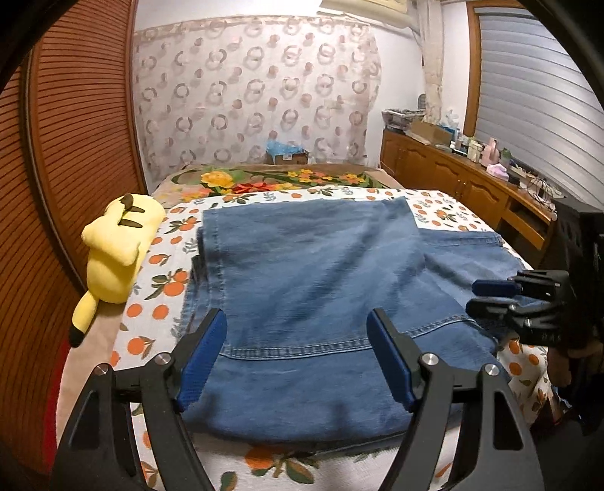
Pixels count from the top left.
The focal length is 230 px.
- Find the jeans. Give the pixel, then the depth in inches.
- 313,280, 8.5in
- Locate the bed with one point.
- 445,212
- Locate a yellow plush toy and estimate the distance from the camera (inches).
- 116,249, 16.6in
- Determine whether the spot at 281,173 is positioned at a distance of less than 90in from the camera. (Y/N)
- Y
